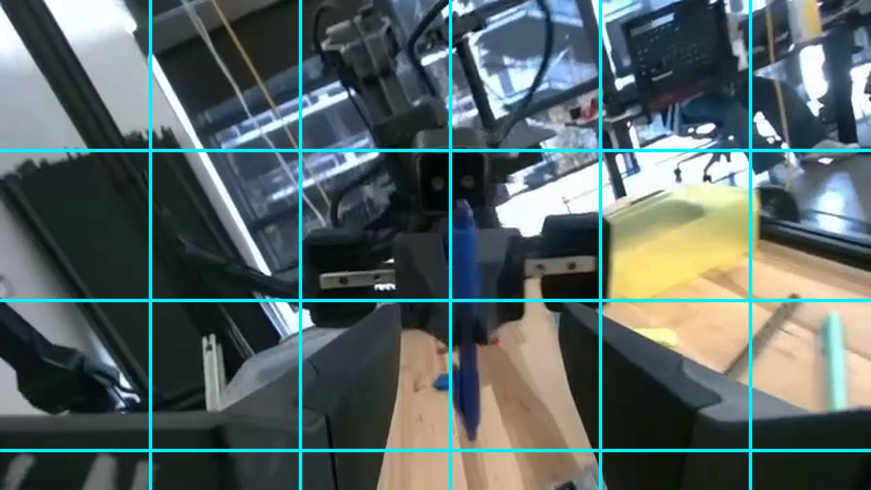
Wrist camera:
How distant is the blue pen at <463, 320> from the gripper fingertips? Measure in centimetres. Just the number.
9.4
